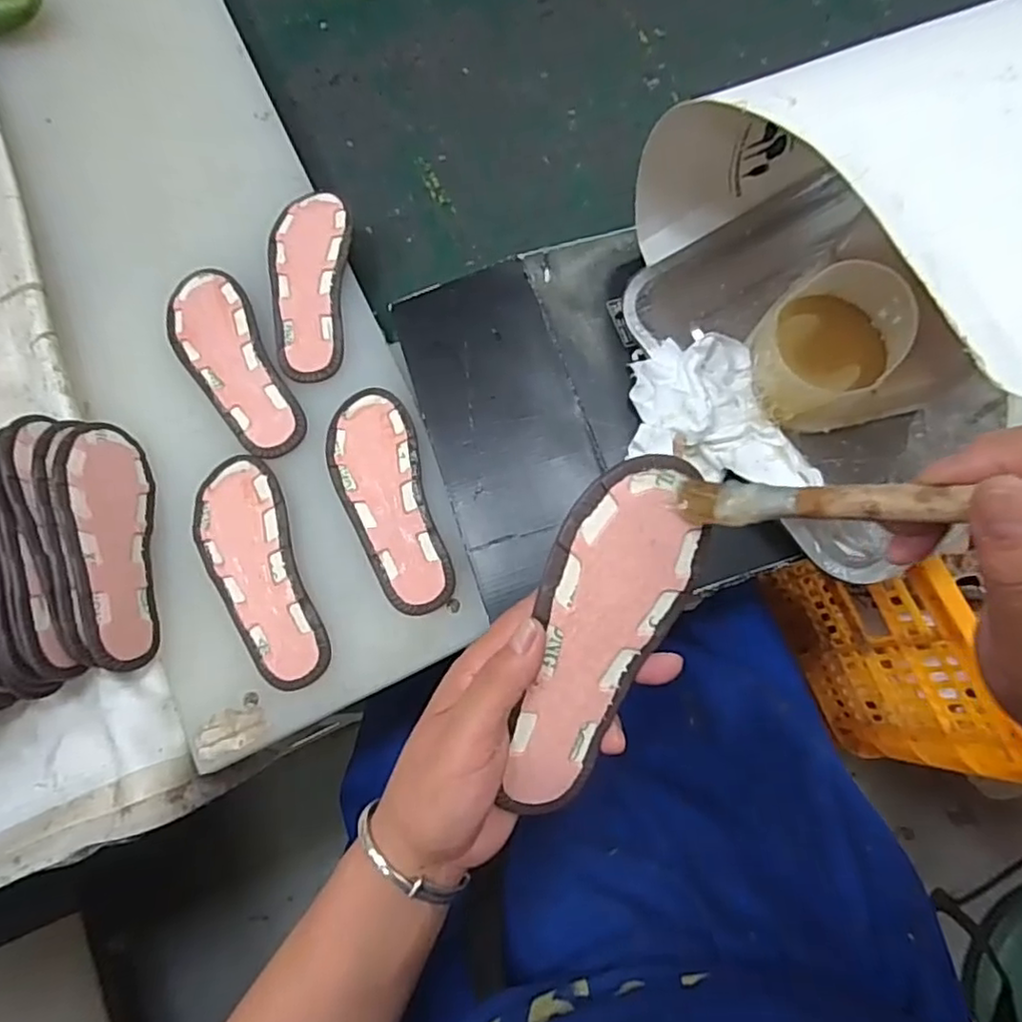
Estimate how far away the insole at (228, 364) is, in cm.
51.5
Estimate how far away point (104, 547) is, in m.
0.448
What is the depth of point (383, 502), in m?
0.481
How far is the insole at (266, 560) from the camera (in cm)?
47.1
